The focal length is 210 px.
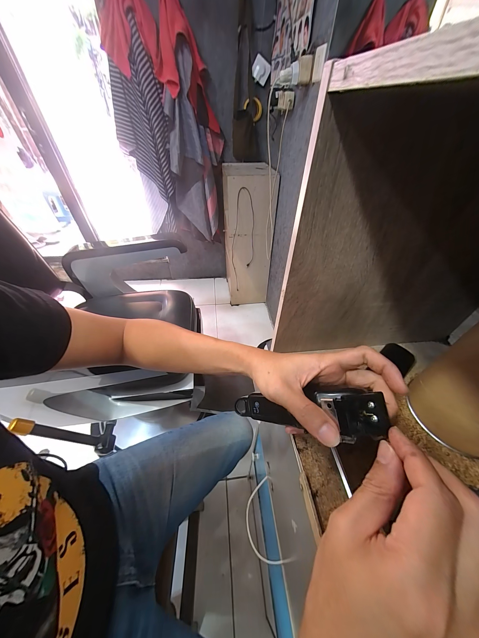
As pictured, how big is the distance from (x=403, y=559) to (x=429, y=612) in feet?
0.053

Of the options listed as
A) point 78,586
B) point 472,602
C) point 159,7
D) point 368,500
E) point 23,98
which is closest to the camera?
point 472,602

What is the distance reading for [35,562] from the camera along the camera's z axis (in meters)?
0.207

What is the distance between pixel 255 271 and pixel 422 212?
4.513 feet

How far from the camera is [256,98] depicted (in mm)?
1201

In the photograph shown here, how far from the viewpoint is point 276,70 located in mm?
1070

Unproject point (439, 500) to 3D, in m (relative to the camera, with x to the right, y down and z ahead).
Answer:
(0.112, 0.102, 0.120)

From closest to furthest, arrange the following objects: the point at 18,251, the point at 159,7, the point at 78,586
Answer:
the point at 78,586, the point at 18,251, the point at 159,7

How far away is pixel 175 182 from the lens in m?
1.309

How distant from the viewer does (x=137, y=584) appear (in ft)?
1.120

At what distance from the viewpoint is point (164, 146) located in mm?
1219

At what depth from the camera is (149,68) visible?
98.9cm

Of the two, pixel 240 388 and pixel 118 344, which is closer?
pixel 118 344

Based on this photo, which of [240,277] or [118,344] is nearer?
[118,344]

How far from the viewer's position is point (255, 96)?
3.967 ft

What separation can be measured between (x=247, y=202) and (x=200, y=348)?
3.929 feet

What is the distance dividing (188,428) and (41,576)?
1.226 ft

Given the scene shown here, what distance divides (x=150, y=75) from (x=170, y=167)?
14.29 inches

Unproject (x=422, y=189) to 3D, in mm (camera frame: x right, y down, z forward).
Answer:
(159, -112, 186)

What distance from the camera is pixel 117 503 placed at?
402mm

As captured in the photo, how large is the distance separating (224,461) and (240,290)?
4.190ft

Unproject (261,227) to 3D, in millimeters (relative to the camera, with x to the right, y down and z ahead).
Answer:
(139, -582, 1367)

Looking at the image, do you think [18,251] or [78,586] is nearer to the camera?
[78,586]
